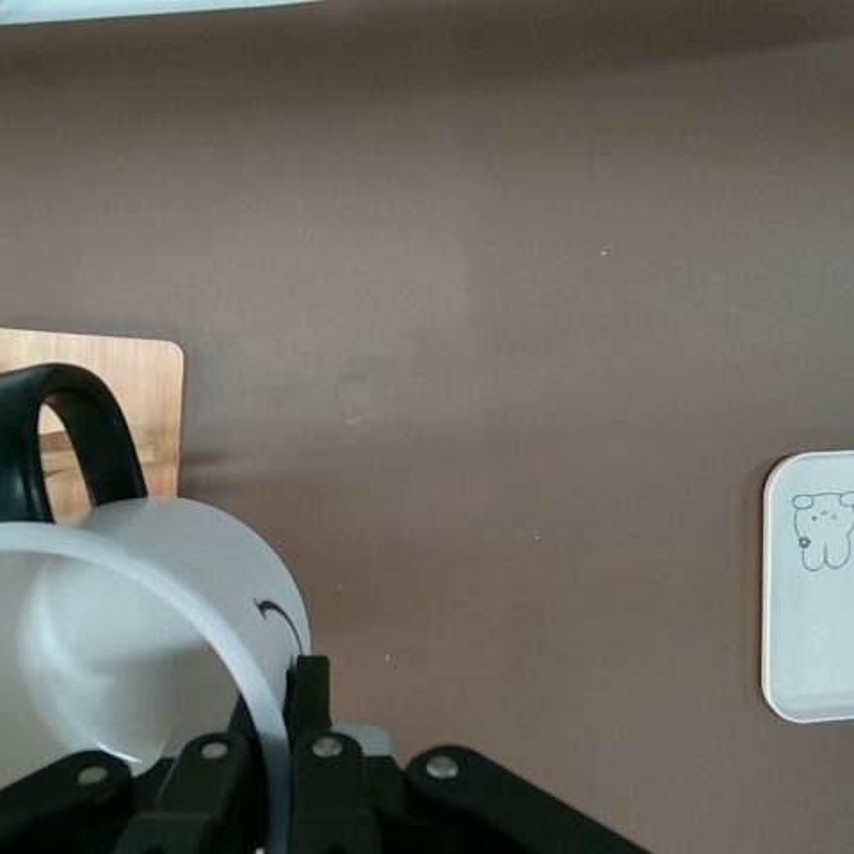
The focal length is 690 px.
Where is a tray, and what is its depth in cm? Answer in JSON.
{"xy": [831, 499], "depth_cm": 54.7}
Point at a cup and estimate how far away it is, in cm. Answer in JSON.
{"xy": [20, 641], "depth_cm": 18.5}
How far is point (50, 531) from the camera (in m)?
0.125
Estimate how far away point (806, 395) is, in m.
0.540
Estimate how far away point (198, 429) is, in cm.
49.6
